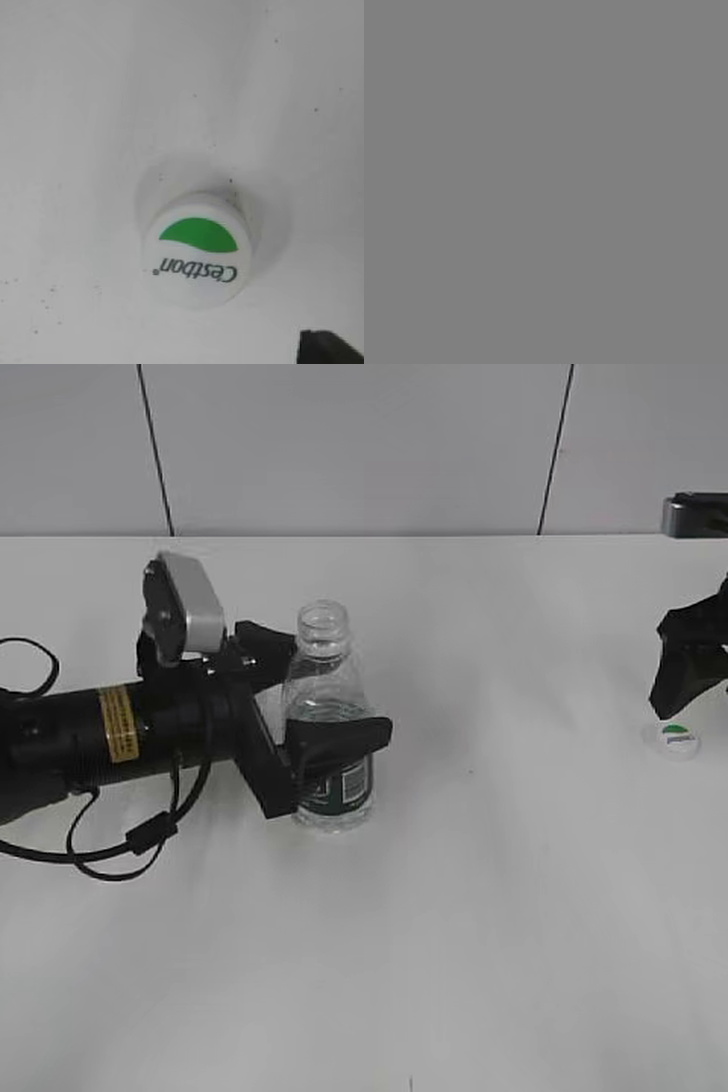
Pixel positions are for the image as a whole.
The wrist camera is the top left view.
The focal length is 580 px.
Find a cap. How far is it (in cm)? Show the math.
Location: (197, 247)
Endpoints: (197, 194), (197, 308)
Size in pixels = 308 − 194 = 114 px
Physical size ≈ 3.2 cm
Depth = focal length × physical size ÷ size in pixels = 580 × 3.2 ÷ 114 = 16.3 cm
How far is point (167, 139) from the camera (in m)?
0.160
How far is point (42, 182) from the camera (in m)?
0.168
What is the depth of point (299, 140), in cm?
15.5
